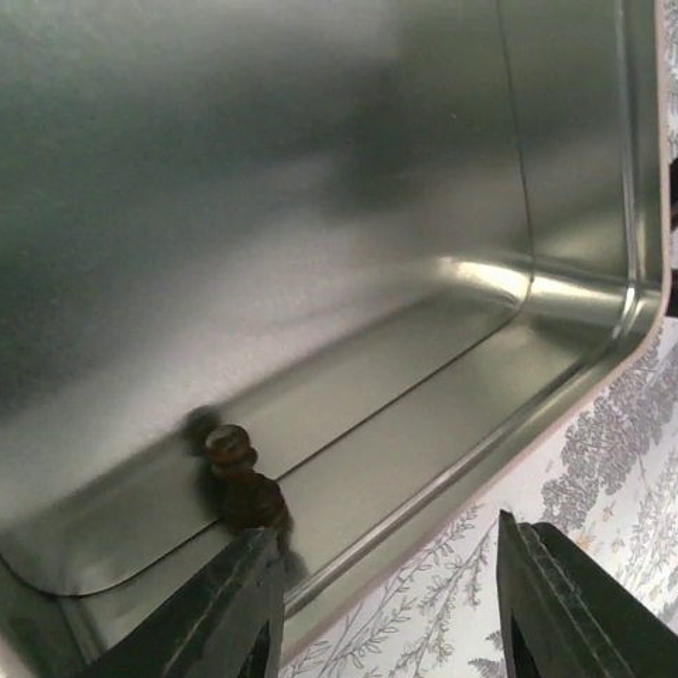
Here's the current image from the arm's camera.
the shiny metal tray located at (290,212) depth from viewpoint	16.0 cm
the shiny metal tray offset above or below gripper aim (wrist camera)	3.4 cm up
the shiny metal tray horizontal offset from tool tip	3.1 cm to the left
